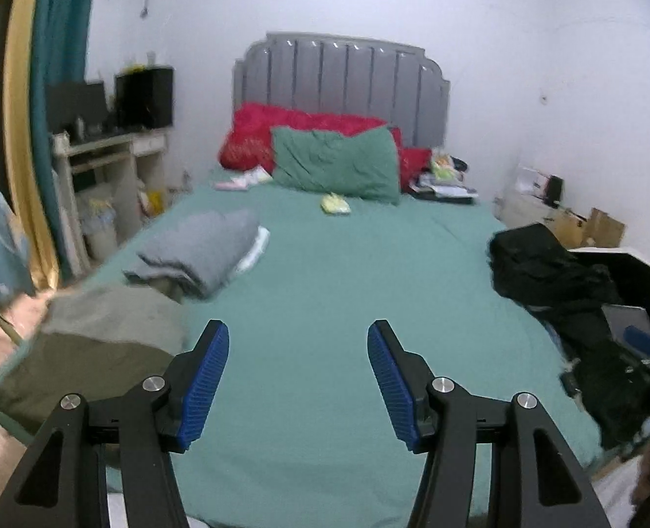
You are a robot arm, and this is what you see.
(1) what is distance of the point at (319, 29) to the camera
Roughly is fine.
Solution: 1.53 meters.
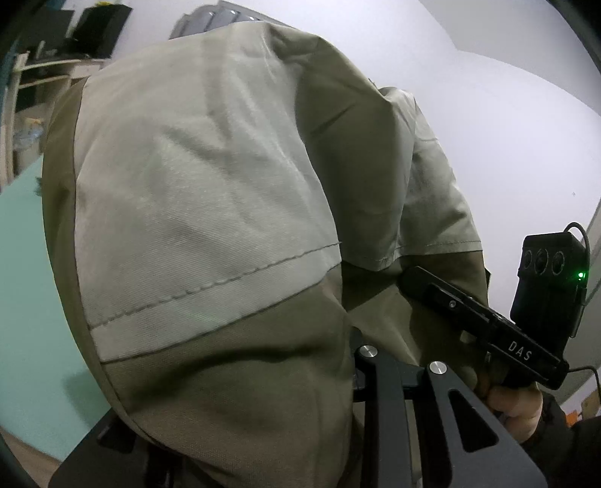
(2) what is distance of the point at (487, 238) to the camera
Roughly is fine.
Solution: 1.59 meters.
